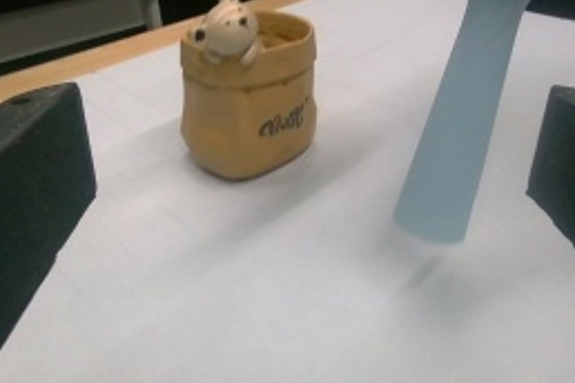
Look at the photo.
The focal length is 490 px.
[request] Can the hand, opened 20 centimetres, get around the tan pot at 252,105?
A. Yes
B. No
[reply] A
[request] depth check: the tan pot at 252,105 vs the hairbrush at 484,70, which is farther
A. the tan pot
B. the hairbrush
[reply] A
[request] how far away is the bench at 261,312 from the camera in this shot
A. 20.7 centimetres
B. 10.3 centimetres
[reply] A
